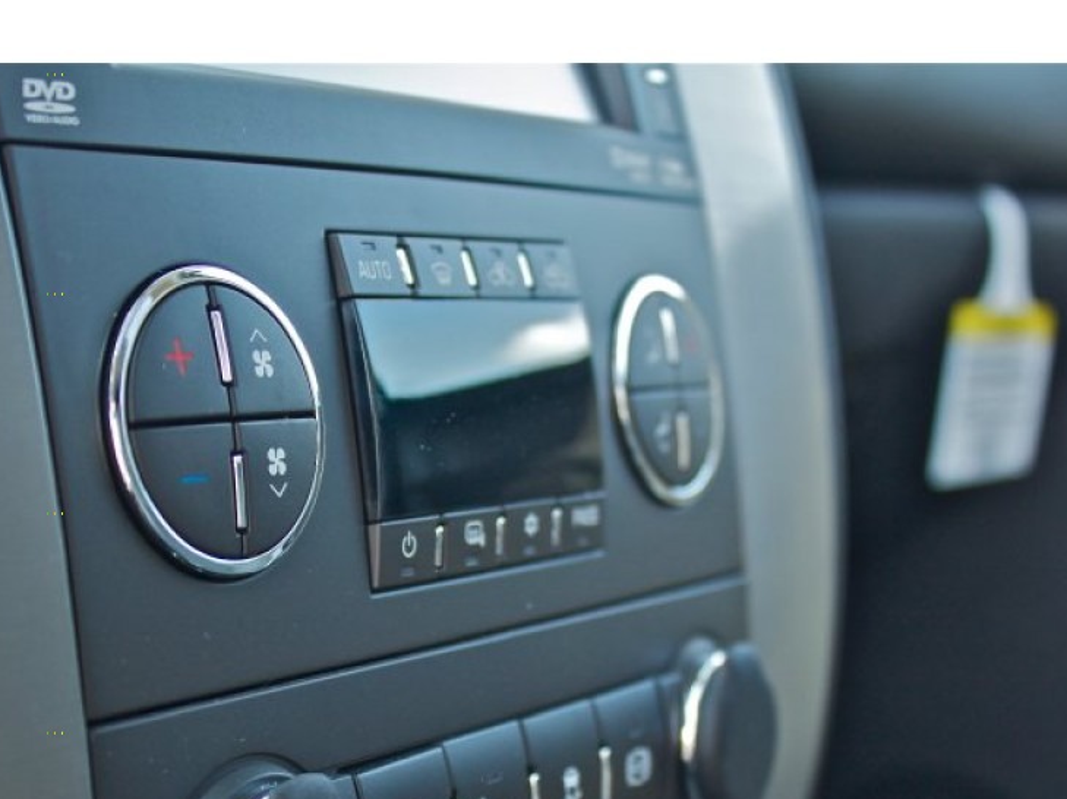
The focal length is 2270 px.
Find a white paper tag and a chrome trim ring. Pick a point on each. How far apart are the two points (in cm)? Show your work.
White paper tag: pixel (994, 365), depth ≈ 80.6 cm
Chrome trim ring: pixel (122, 422), depth ≈ 44.5 cm
Difference across the image ≈ 25.3 cm
Depth difference = 80.6 - 44.5 = 36.1 cm
Distance = √(difference across the image² + depth difference²) = √(25.3² + 36.1²) = 44.1 cm
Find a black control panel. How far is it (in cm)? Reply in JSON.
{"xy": [379, 548], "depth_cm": 48.8}
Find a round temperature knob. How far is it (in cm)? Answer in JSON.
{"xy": [214, 422], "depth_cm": 45.5}
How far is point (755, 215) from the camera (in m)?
0.62
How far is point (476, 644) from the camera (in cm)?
51.4
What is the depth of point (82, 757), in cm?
44.6
